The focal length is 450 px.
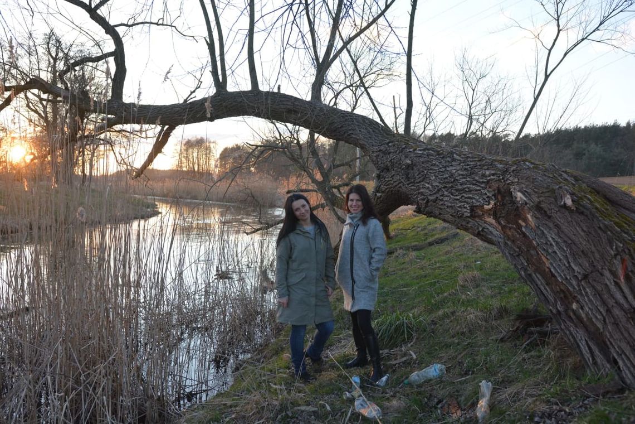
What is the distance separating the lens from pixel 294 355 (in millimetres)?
3615

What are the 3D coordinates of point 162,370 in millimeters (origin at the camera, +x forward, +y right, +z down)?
(3604, -1229, 1256)

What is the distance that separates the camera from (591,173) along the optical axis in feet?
57.7

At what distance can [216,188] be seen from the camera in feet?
17.2

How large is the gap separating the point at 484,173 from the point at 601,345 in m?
1.28

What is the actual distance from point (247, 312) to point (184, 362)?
1530mm

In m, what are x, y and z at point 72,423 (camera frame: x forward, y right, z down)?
(3.05, -1.65, 1.42)

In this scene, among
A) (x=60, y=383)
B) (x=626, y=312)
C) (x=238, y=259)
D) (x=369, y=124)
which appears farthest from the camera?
(x=238, y=259)

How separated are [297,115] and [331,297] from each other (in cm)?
271

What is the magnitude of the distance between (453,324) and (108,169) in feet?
10.3

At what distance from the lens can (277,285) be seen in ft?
11.3

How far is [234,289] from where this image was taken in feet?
18.2

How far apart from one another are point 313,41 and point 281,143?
2018mm

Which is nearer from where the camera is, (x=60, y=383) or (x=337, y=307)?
(x=60, y=383)

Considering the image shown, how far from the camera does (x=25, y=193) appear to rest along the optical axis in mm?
3453

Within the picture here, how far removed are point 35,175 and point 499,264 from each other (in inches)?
204

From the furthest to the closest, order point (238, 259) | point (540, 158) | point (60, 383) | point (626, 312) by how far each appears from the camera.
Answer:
point (540, 158), point (238, 259), point (60, 383), point (626, 312)

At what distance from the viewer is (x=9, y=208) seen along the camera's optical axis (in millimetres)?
3486

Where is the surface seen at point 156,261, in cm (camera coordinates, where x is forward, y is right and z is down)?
(369, -131, 40)

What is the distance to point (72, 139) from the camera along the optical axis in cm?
356

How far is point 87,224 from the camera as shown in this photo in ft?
11.0

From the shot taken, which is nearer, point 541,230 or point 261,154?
point 541,230

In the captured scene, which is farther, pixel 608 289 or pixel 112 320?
pixel 112 320
